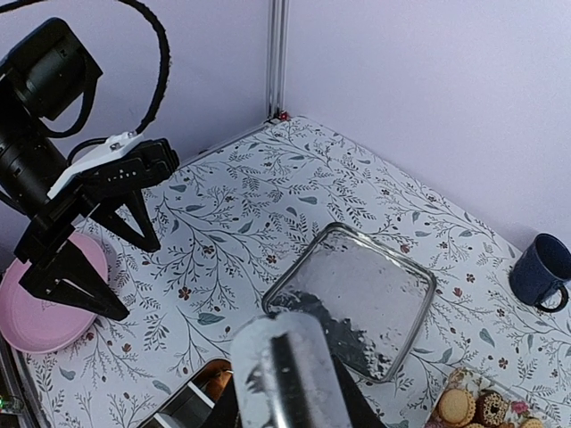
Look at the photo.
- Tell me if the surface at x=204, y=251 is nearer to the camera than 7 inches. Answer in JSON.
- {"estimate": false}
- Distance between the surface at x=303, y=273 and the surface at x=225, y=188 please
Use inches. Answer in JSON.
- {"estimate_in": 8.2}
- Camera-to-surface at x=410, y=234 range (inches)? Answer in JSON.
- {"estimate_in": 18.1}
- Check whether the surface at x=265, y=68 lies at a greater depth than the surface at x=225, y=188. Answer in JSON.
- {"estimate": true}
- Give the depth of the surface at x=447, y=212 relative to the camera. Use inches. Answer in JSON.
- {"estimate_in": 19.6}
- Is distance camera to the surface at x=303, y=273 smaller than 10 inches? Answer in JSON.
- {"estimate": false}
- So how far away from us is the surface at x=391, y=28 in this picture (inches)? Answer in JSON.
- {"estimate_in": 17.4}
